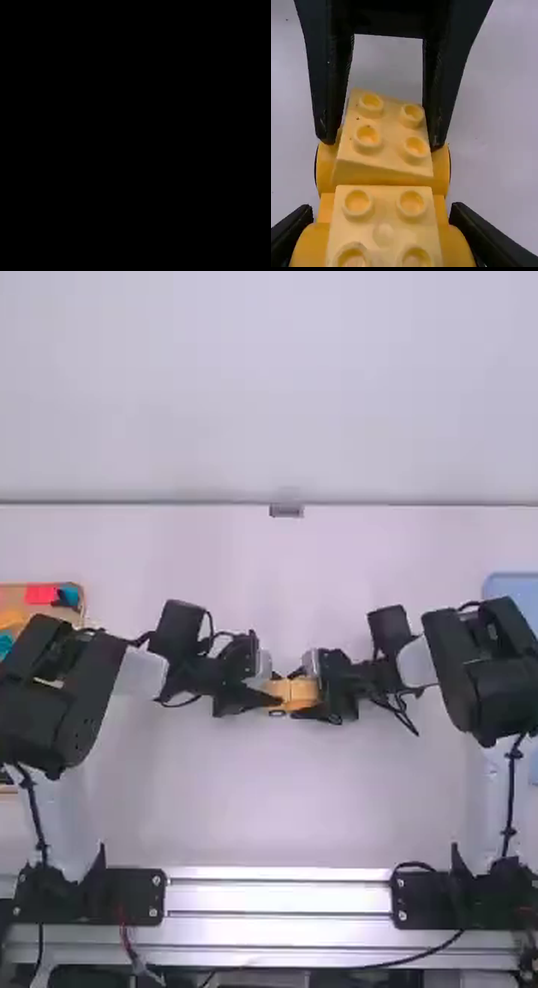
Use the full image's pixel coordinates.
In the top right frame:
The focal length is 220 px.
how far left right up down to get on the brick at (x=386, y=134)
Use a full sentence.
The planar move that aligns the end effector with the brick at (x=386, y=134) is 0.1 cm to the right and 3.9 cm up.
